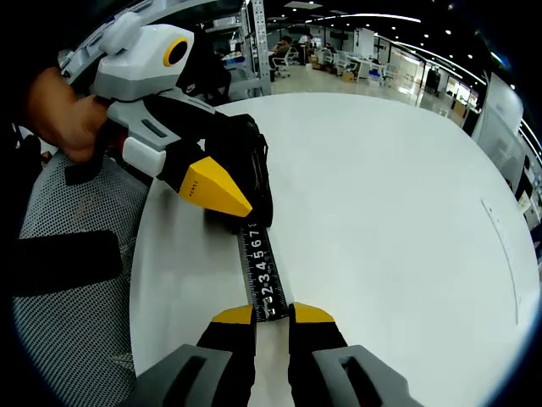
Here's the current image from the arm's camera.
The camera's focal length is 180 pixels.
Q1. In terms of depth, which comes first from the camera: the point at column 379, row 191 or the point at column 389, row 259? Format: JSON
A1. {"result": "point at column 389, row 259"}

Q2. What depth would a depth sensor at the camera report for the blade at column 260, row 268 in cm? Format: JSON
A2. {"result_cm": 12.7}

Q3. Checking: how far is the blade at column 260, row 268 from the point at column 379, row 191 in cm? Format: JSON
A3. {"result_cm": 15.3}

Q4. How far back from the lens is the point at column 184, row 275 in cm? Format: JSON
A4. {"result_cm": 13.9}

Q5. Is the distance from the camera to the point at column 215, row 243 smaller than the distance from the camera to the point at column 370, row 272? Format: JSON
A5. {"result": false}

